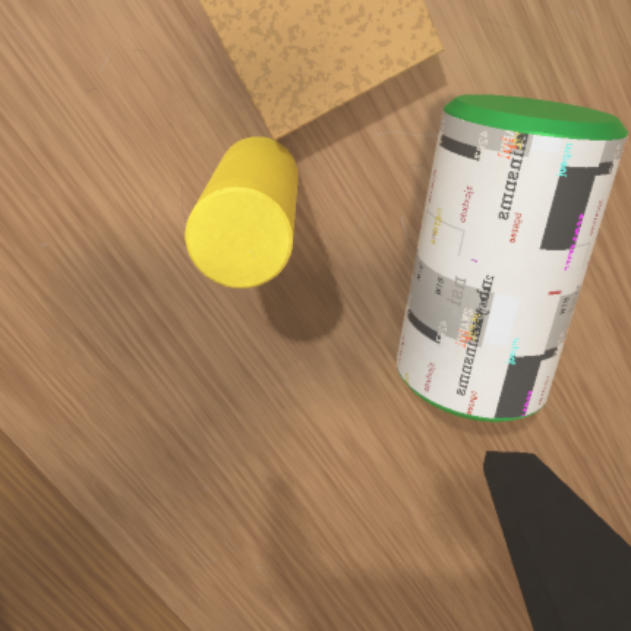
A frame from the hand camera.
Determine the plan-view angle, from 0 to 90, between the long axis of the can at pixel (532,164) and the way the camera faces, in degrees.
7
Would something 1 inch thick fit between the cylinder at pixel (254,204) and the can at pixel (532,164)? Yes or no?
Yes.
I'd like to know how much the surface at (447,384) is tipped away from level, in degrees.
33
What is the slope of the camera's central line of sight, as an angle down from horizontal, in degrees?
63
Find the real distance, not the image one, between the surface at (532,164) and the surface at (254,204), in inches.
4
